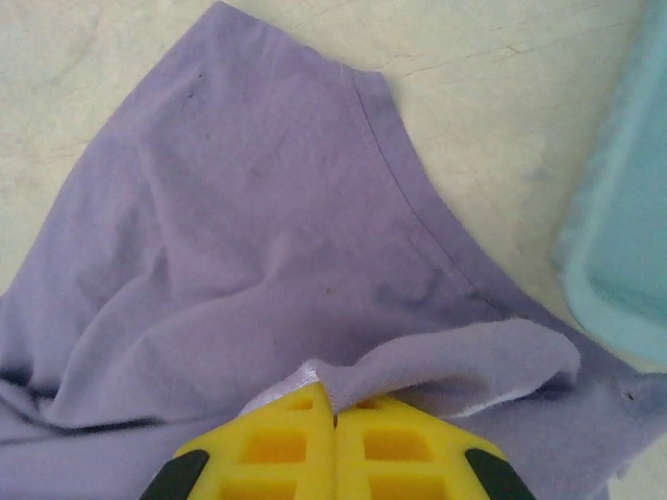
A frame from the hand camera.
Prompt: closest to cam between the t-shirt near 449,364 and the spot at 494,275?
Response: The t-shirt near 449,364.

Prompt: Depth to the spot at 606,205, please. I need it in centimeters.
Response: 11.1 centimeters.

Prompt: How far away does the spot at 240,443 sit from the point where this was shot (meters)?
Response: 0.067 meters.

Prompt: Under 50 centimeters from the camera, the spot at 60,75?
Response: Yes.

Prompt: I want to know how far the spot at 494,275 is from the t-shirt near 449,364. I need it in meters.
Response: 0.123 meters.

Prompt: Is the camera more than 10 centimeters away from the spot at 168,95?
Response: Yes.

